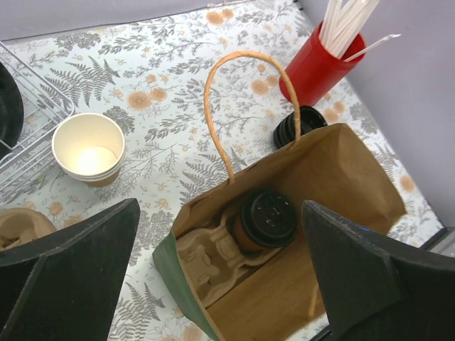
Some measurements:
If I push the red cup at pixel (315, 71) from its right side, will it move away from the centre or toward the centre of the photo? toward the centre
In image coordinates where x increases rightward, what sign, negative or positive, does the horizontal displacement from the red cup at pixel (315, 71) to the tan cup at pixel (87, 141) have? negative
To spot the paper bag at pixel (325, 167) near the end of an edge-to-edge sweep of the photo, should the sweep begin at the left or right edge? left
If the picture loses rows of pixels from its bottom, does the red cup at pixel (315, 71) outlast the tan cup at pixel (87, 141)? yes
